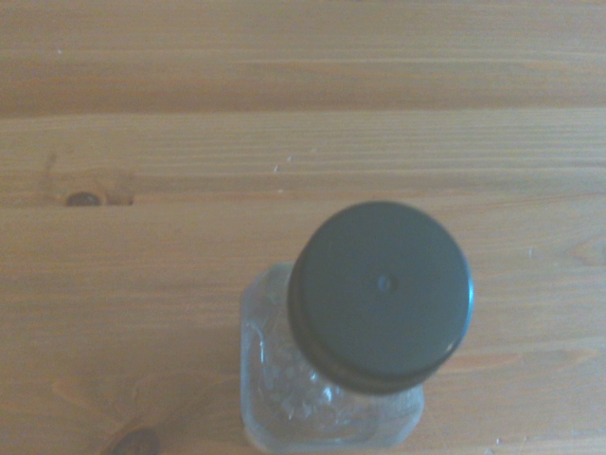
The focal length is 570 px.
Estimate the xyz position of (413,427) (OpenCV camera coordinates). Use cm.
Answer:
(5.8, 10.0, 29.8)

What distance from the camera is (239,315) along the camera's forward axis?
1.027 ft

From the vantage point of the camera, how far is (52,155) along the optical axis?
33.5cm

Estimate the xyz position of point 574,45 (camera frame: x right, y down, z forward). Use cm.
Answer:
(18.9, -13.0, 39.8)

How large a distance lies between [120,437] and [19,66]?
0.750ft

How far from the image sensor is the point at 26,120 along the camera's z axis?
1.118ft

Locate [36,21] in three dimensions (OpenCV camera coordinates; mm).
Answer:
(-166, -134, 364)

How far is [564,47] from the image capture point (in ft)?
1.299

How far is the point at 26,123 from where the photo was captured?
340mm

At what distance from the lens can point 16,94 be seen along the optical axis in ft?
1.135

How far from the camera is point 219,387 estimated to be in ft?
0.986

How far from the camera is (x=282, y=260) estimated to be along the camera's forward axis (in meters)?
0.326

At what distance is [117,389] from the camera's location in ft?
0.971

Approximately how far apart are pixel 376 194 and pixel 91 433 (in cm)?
20.3
